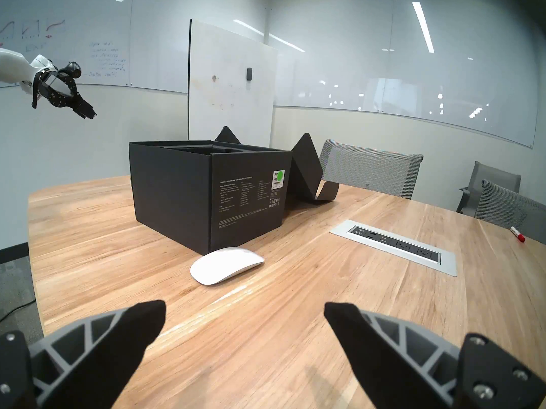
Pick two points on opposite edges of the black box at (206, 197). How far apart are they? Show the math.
Real size ≈ 29.4 cm
Edges: (133, 198), (285, 196)
Size in the image = √((285 − 133)² + (198 − 196)²) = 152 px
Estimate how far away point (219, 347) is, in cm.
22.7
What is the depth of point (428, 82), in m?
1.853
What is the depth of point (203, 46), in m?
1.886
